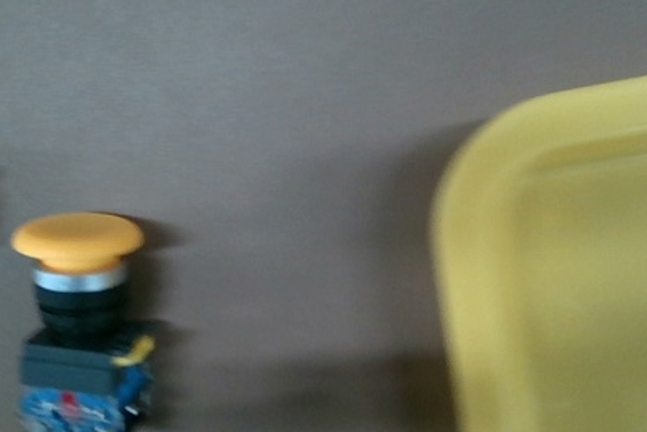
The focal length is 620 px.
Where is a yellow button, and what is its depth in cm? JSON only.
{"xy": [69, 243], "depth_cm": 19.2}
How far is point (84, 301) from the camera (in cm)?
19.6
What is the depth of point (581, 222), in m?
0.192
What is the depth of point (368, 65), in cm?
19.5
